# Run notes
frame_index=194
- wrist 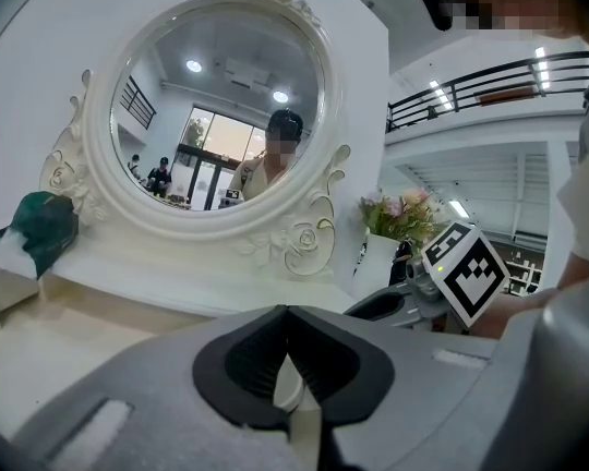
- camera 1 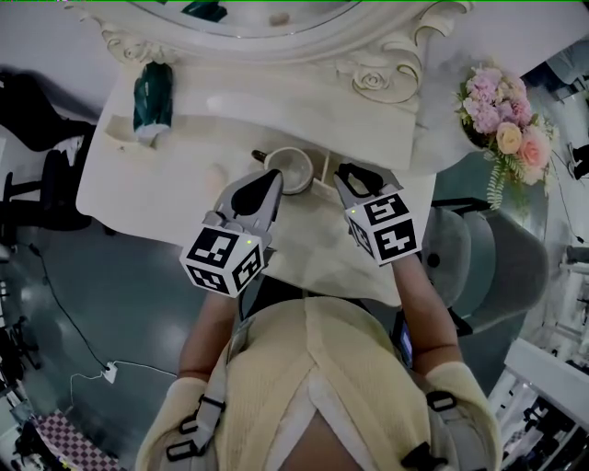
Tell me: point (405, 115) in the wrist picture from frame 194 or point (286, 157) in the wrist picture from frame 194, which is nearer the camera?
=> For point (405, 115) in the wrist picture from frame 194 versus point (286, 157) in the wrist picture from frame 194, closer to the camera is point (286, 157) in the wrist picture from frame 194.
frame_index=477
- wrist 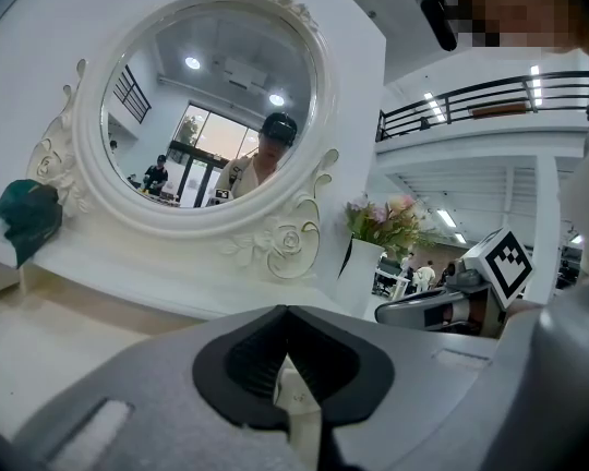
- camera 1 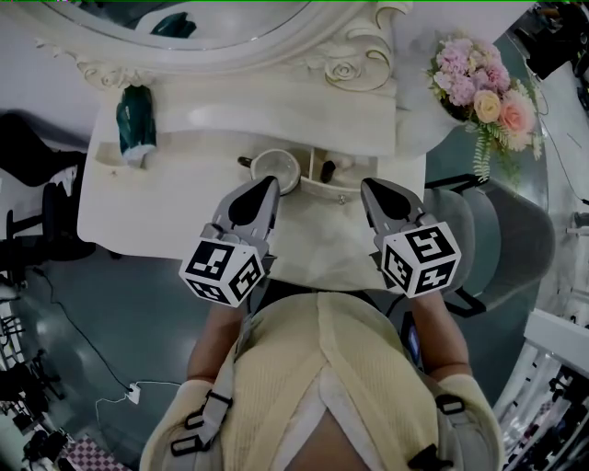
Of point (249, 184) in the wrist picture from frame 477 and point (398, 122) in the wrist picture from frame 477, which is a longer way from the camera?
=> Of the two, point (249, 184) in the wrist picture from frame 477 and point (398, 122) in the wrist picture from frame 477, the farther is point (398, 122) in the wrist picture from frame 477.
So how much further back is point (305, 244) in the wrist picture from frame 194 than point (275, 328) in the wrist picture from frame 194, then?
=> The camera's distance to point (305, 244) in the wrist picture from frame 194 is greater than its distance to point (275, 328) in the wrist picture from frame 194 by 237 millimeters.
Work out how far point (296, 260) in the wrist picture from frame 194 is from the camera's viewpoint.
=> Relative to the camera, point (296, 260) in the wrist picture from frame 194 sits at a depth of 340 millimeters.
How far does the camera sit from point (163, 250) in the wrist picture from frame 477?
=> Point (163, 250) in the wrist picture from frame 477 sits 235 millimeters from the camera.
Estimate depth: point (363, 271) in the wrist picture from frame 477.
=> The camera sees point (363, 271) in the wrist picture from frame 477 at a depth of 357 millimeters.
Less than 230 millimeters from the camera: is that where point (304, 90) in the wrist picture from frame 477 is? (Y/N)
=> N.
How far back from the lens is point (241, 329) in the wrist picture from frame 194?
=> Looking through the camera, point (241, 329) in the wrist picture from frame 194 is about 71 millimeters away.
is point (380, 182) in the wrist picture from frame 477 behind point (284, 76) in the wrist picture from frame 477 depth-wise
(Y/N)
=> Y.
